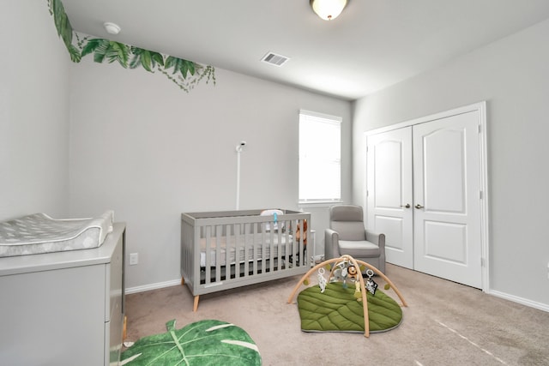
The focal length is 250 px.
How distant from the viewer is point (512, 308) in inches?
87.1

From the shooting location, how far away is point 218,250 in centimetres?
220

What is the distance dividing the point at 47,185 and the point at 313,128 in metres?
3.11

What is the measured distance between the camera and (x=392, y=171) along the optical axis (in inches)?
138

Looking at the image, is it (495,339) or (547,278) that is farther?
(547,278)

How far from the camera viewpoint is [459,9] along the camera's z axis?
2.05 metres

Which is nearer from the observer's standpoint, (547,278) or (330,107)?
(547,278)

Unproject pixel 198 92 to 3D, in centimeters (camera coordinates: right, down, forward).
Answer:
(-87, -104, 288)

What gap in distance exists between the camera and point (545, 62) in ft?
7.27

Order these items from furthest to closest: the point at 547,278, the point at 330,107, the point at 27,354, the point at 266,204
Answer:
the point at 330,107, the point at 266,204, the point at 547,278, the point at 27,354

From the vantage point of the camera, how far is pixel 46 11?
66.1 inches

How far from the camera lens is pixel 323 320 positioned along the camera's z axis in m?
1.92

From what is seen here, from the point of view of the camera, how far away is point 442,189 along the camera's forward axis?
295cm

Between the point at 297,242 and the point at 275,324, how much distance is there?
963 mm

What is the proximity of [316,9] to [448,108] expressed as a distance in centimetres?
200

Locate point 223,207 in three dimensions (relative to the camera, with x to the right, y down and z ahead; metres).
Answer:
(-0.61, 0.30, 3.00)

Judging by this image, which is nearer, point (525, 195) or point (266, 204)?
point (525, 195)

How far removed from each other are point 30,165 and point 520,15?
3.80 m

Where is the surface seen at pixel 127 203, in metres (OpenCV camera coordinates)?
(-1.46, 0.20, 2.50)

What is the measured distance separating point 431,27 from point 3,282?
10.4 feet

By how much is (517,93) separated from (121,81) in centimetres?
383

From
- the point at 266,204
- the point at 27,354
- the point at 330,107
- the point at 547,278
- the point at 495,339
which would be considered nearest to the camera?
the point at 27,354

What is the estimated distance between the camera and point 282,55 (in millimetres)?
2736
